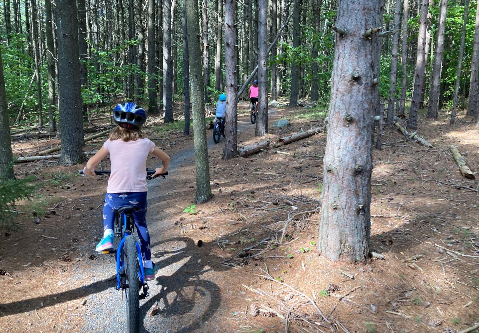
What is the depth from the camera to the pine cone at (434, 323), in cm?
318.6
